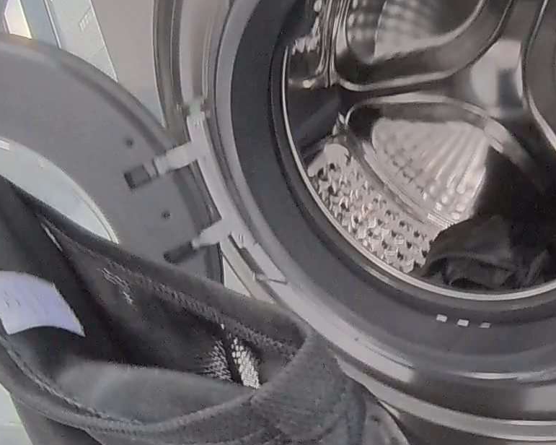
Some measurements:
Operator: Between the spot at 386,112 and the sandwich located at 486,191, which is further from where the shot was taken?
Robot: Not in the image.
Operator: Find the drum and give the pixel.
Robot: 497,244
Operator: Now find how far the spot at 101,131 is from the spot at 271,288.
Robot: 21.8 cm.
